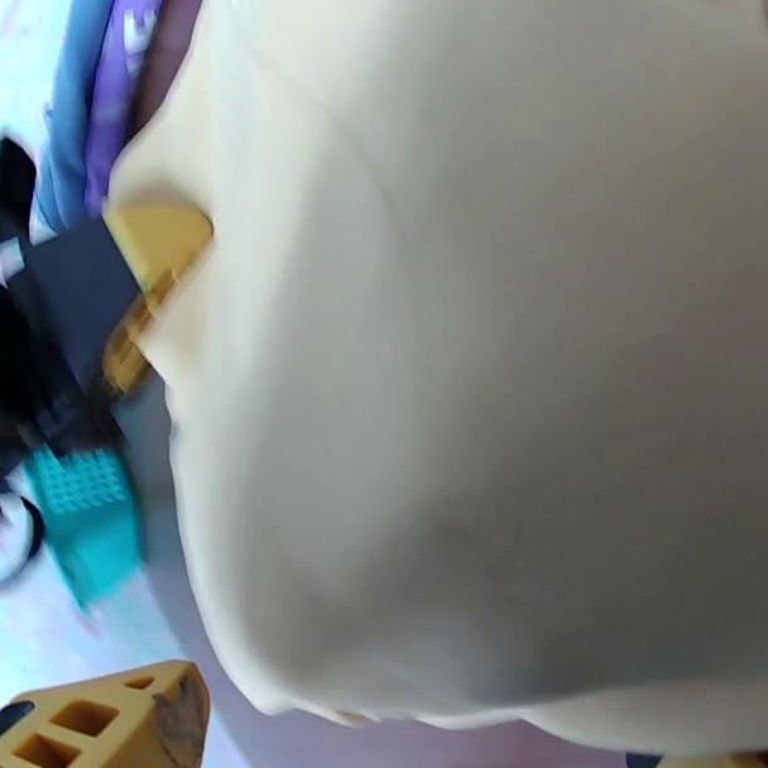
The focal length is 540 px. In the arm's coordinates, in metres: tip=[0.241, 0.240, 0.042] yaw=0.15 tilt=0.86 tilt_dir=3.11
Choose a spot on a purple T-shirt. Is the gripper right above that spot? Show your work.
Purple T-shirt: at (133, 19)
Where the gripper would land: (529, 623)
Gap right in the image ~ -0.241 m
Gap up in the image ~ 0.220 m
Image right, in the arm's axes = (cos(yaw), sin(yaw)) = (cos(0.15), sin(0.15)) = (0.989, 0.149)
Image up, in the arm's axes = (-sin(yaw), cos(yaw)) = (-0.149, 0.989)
Move = gap right * image right + gap up * image up = -0.241 * (0.989, 0.149) + 0.220 * (-0.149, 0.989) = (-0.271, 0.182) m
Goal = tip + move = (0.241, 0.240) + (-0.271, 0.182) = (-0.030, 0.422) m
Distance to move = sqrt((-0.271)**2 + 0.182**2) = 0.326 m
Lined up (within 0.02 m)? 0.326 >= 0.02, so no
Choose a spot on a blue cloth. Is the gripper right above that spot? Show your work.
Blue cloth: at (62, 163)
Where the gripper would land: (529, 623)
Gap right in the image ~ -0.282 m
Gap up in the image ~ 0.143 m
Image right, in the arm's axes = (cos(yaw), sin(yaw)) = (cos(0.15), sin(0.15)) = (0.989, 0.149)
Image up, in the arm's axes = (-sin(yaw), cos(yaw)) = (-0.149, 0.989)
Move = gap right * image right + gap up * image up = -0.282 * (0.989, 0.149) + 0.143 * (-0.149, 0.989) = (-0.300, 0.099) m
Goal = tip + move = (0.241, 0.240) + (-0.300, 0.099) = (-0.059, 0.339) m
Distance to move = sqrt((-0.300)**2 + 0.099**2) = 0.316 m
Lined up (within 0.02 m)? 0.316 >= 0.02, so no
